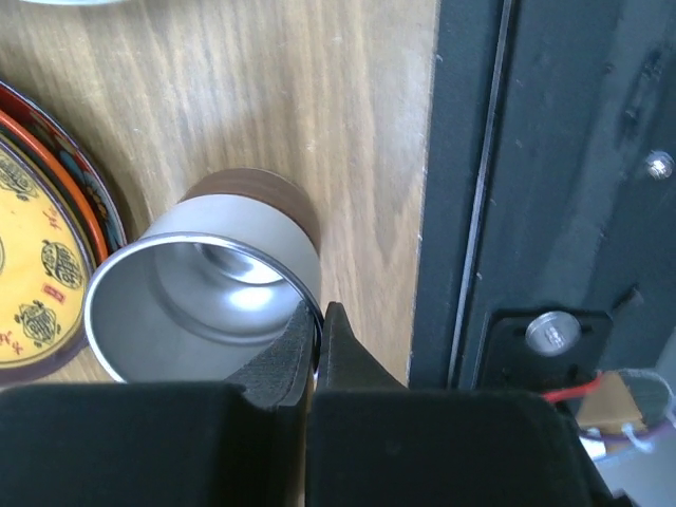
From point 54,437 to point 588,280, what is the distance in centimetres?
25.0

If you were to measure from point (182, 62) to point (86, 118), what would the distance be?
0.050 metres

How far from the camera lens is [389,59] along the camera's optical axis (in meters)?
0.170

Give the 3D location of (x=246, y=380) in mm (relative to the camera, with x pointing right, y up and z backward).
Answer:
(-18, -23, -79)

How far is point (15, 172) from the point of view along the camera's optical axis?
160 millimetres

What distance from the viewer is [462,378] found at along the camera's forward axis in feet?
0.867

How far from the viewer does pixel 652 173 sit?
0.194 meters

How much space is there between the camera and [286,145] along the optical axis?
0.186 meters

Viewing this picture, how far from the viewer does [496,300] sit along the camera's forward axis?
23.5 centimetres

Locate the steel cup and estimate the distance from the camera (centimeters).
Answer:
(201,284), 18.5 centimeters

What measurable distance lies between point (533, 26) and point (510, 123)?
0.038 metres

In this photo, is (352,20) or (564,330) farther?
(564,330)

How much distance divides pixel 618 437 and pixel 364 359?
31.2 centimetres

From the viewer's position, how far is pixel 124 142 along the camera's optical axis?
183mm

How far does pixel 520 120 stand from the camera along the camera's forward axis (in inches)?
7.21

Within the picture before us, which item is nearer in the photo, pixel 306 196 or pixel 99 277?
pixel 99 277

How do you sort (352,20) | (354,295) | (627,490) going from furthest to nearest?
(627,490) → (354,295) → (352,20)

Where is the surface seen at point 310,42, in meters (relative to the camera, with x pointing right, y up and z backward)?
(-0.012, 0.087, -0.166)
